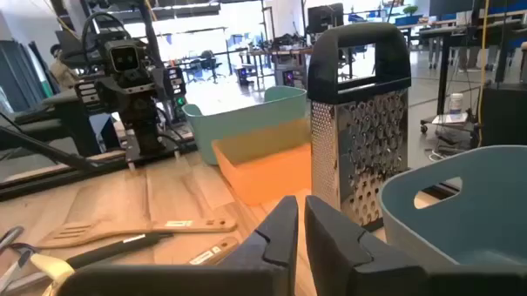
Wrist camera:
the blue bin near (489, 226) horizontal side vs hand ... right
wrist cam up-down from the tool axis to the blue bin near (489, 226) ... 0.111 m down
fingertip plane to the blue bin near (489, 226) ... 0.148 m
